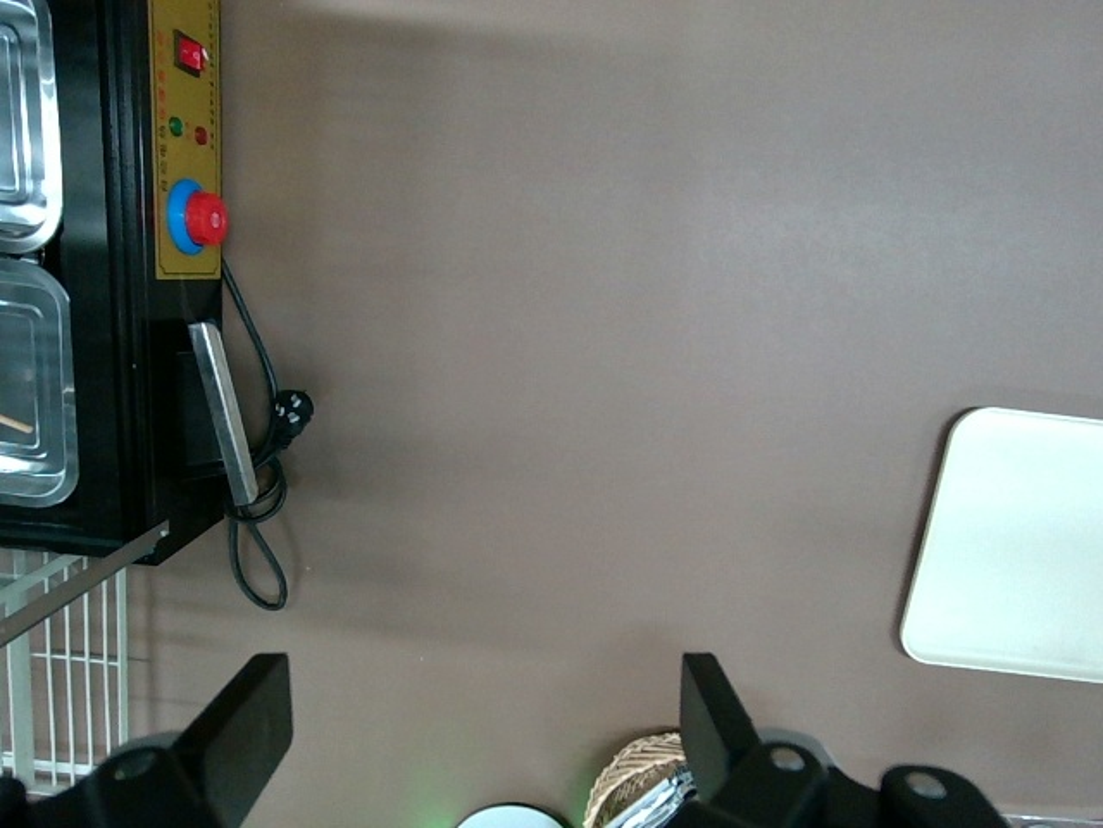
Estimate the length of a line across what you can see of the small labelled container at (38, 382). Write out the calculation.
Actual size ~ 16.6 cm
Endpoints: (38, 268), (38, 506)
Size in pixels = 506 - 268 = 238 px
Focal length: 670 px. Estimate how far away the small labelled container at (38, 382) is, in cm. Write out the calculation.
Distance = focal length * actual size / size in pixels = 670 * 16.6 / 238 = 46.7 cm
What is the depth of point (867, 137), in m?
0.56
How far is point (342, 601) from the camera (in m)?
0.66
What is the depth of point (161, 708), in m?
0.69
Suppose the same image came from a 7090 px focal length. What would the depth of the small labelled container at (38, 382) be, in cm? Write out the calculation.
Distance = focal length * actual size / size in pixels = 7090 * 16.6 / 238 = 494.5 cm
